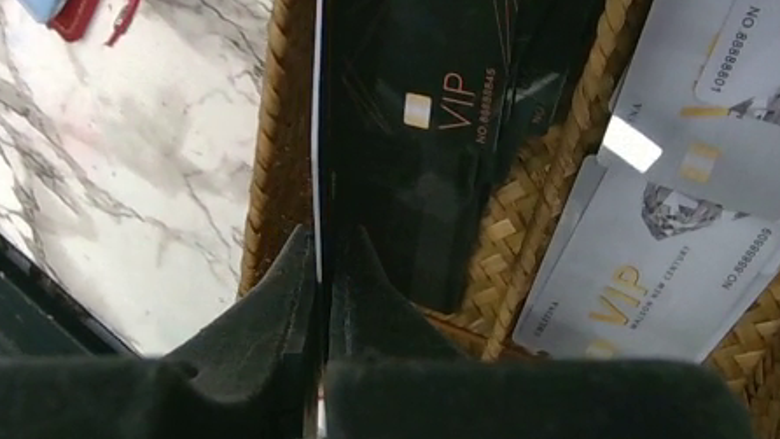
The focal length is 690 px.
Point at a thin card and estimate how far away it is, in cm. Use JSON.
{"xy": [656, 266], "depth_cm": 22.4}
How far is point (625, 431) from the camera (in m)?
0.031
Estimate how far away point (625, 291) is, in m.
0.232
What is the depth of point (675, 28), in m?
0.189
